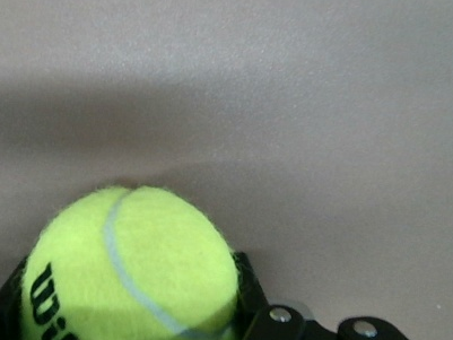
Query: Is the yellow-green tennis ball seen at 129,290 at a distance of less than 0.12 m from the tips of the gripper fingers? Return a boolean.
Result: true
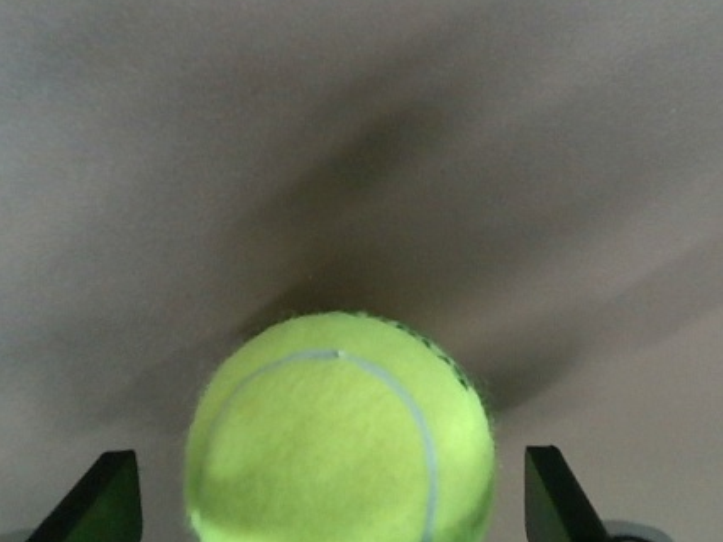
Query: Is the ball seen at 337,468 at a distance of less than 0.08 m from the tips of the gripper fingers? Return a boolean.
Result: true
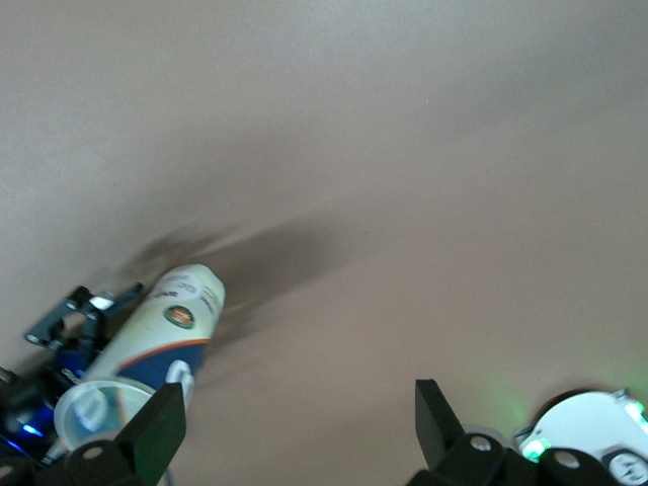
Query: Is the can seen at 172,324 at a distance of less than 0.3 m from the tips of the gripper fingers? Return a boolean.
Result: true
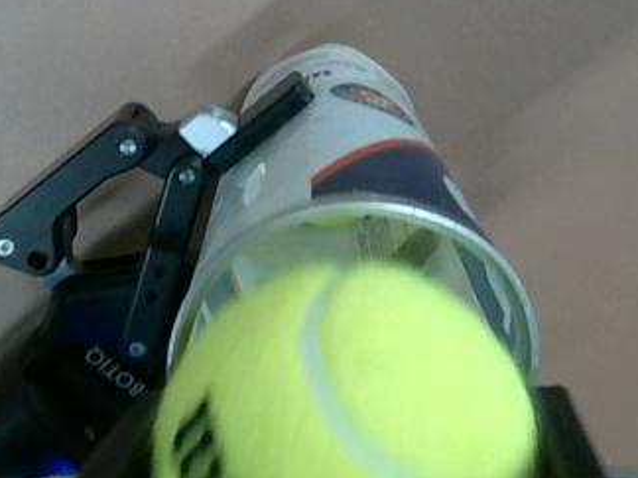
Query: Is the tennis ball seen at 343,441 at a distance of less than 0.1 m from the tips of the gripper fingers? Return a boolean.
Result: true
